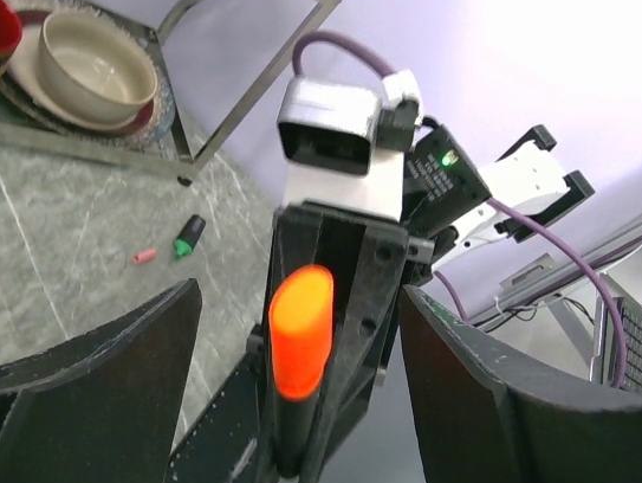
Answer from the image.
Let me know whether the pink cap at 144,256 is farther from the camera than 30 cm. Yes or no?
Yes.
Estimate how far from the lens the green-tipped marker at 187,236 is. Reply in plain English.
The camera is 64.1 cm from the green-tipped marker at 187,236.
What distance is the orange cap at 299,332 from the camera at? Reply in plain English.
I'd say 13.3 cm.
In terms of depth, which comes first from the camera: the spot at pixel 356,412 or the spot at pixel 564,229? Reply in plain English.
The spot at pixel 356,412 is closer.
